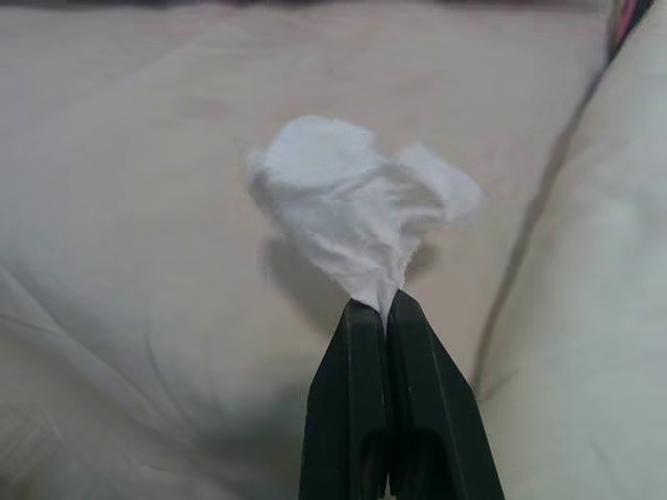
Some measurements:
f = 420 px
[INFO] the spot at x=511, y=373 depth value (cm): 12.0
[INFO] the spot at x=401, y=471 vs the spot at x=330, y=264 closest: spot at x=401, y=471
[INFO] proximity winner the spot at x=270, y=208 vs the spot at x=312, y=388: spot at x=312, y=388
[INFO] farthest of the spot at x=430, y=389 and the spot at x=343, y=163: spot at x=343, y=163
